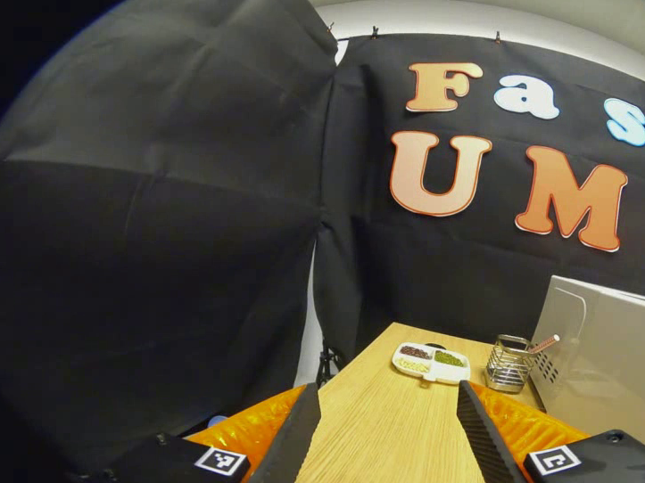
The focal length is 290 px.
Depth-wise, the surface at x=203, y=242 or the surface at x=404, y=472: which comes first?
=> surface at x=404, y=472
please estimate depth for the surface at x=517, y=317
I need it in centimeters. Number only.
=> 68.0
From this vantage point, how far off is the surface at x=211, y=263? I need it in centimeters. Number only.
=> 60.8
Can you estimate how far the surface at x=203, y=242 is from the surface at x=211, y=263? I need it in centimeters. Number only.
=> 6.1
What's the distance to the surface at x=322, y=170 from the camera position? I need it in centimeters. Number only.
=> 99.2
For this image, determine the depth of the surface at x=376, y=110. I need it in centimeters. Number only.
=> 95.9
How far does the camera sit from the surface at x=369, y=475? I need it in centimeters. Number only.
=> 18.5
